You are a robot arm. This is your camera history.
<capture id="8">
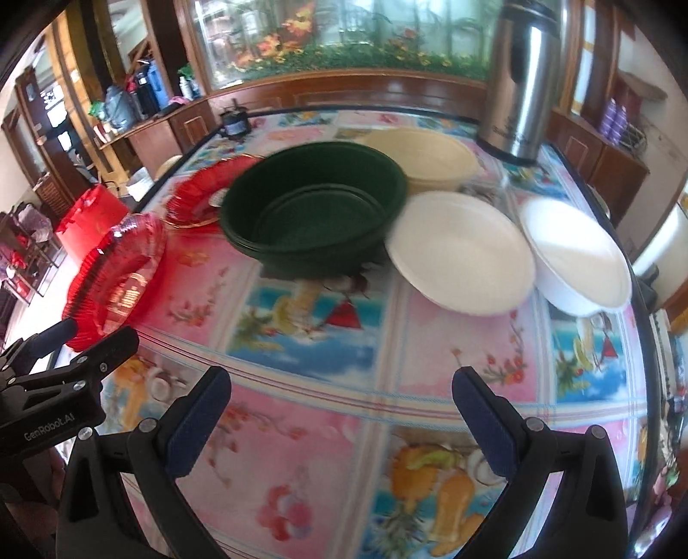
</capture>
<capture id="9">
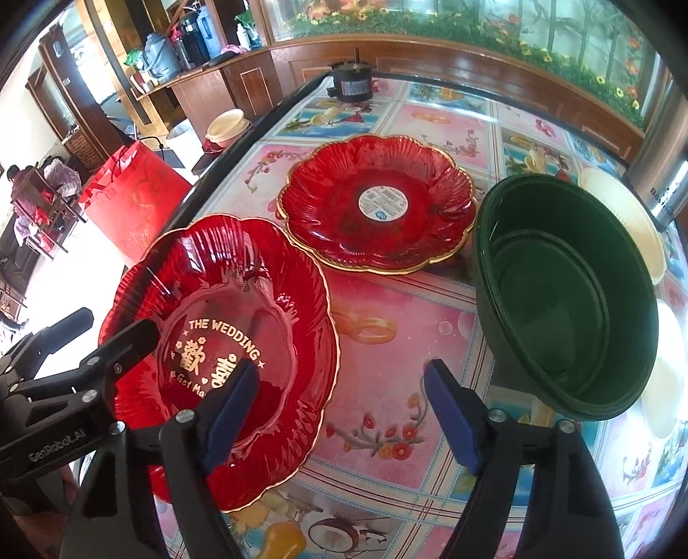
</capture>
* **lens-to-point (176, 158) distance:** 149.5 cm
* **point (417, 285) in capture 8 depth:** 17.5 cm
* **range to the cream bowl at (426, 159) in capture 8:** 32.8 cm
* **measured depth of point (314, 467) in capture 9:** 14.0 cm
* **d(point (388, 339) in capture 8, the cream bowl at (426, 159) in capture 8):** 26.9 cm
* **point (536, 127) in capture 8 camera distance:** 27.0 cm
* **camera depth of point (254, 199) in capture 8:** 26.5 cm
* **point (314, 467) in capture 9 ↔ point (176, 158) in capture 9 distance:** 211.3 cm
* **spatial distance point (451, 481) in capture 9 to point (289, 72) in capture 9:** 141.0 cm
